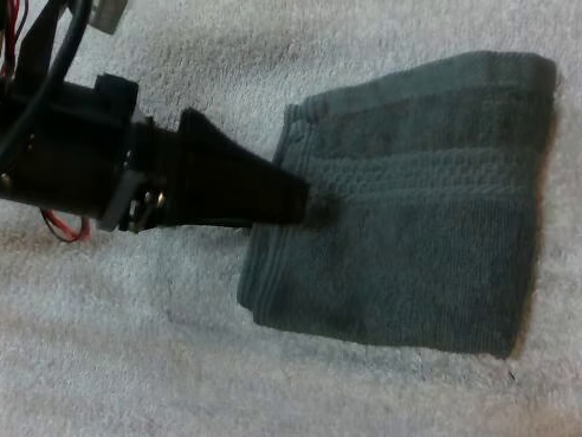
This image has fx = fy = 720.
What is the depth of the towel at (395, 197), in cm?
41.0
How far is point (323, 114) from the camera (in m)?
0.426
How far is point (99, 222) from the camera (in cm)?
33.3
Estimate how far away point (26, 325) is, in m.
0.474
